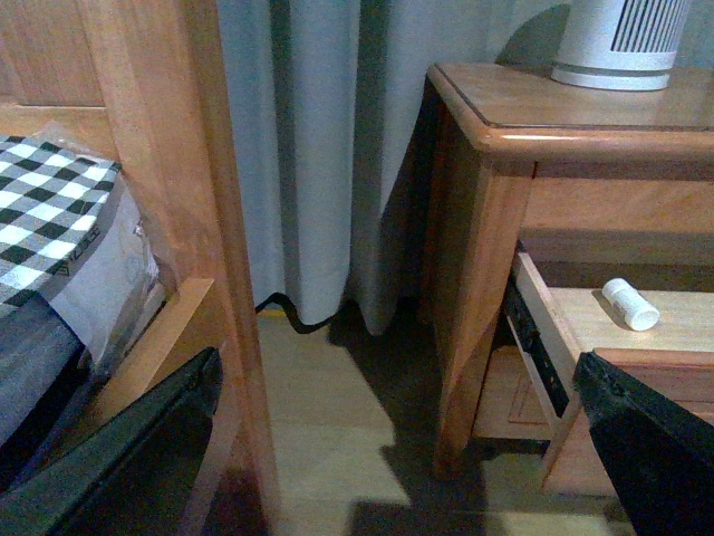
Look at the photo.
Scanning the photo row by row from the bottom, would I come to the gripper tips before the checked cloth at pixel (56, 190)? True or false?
true
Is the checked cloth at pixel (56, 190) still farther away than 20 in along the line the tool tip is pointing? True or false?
false
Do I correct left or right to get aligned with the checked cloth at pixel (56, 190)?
left
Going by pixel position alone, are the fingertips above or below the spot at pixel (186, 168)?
below
